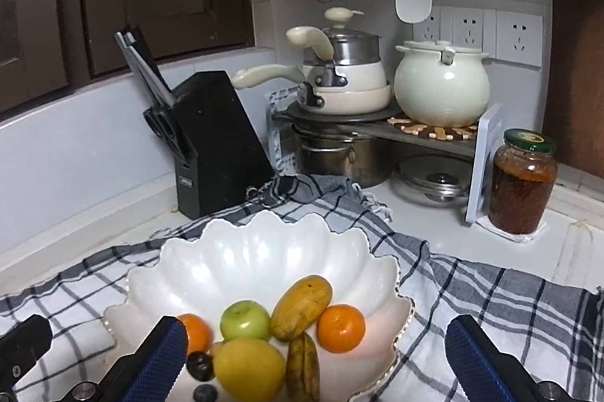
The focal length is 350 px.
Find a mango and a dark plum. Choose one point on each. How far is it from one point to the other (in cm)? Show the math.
Mango: pixel (301, 308), depth ≈ 29.8 cm
Dark plum: pixel (201, 365), depth ≈ 27.8 cm
Difference across the image ≈ 10.5 cm
Depth difference = 29.8 - 27.8 = 2.0 cm
Total distance = √(difference across the image² + depth difference²) = √(10.5² + 2.0²) = 10.7 cm
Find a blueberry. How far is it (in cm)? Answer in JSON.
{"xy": [205, 394], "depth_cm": 25.9}
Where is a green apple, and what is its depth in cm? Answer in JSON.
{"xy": [245, 320], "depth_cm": 29.9}
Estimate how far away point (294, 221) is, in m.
0.540
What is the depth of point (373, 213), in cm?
52.0
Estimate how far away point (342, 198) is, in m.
0.556
